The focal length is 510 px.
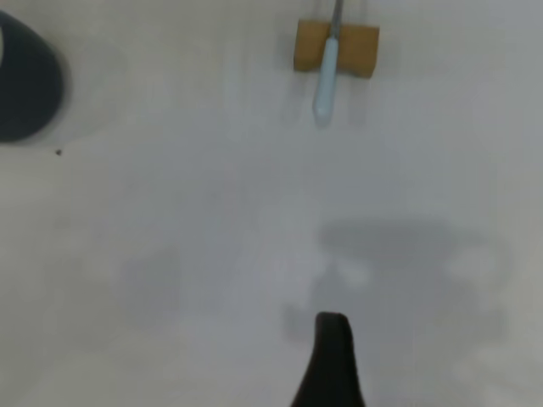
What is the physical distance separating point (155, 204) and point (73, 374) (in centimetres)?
14.4

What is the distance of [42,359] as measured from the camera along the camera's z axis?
0.402m

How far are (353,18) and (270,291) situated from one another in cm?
23.0

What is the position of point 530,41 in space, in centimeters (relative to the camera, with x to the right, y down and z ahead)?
(20.8, -13.3, 41.2)

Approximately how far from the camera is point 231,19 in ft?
1.397

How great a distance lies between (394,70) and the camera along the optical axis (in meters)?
0.414

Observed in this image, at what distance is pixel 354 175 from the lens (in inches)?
15.98

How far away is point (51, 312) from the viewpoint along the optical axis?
0.405 m

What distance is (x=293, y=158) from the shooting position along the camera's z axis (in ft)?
1.344

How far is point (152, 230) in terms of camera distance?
408 mm

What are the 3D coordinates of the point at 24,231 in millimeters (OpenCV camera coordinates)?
(-193, 19, 413)

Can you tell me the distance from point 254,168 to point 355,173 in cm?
8.0

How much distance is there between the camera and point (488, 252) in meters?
0.395

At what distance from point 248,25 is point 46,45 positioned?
15.7 cm

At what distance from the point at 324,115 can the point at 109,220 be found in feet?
0.625

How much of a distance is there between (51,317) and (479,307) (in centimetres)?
32.8

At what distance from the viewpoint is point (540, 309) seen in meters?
0.388

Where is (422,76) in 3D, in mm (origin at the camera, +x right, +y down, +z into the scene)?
(123, -105, 413)
